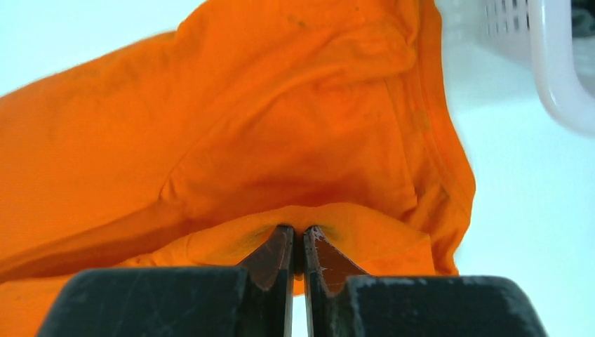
If you want to line up with the orange cloth @ x=281, y=119, is it a left or a right move?
=> left
How far must the jaws travel forward to reach the level of the orange cloth @ x=281, y=119? Use inches.
=> around 4 inches
